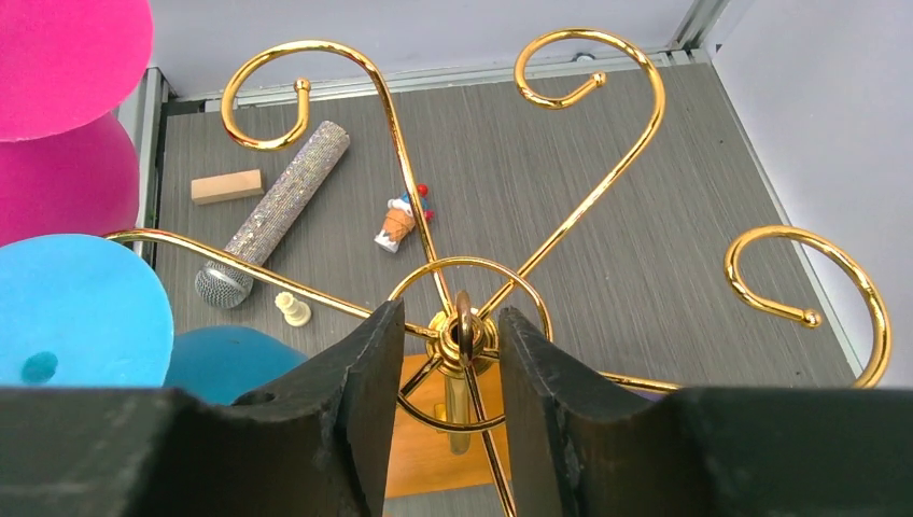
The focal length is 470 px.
Is the pink bowl at (71,171) left or right of the gripper, and by how much? Reply in plain English.
To be in line with the pink bowl at (71,171), the fingertips should slide 13.7cm to the left.
How deep is the pink bowl at (71,171) relative to the fingertips, in the gripper's pointing direction? Reply in plain English.
In the pointing direction, the distance still to close between the jaws and the pink bowl at (71,171) is 4.8cm.
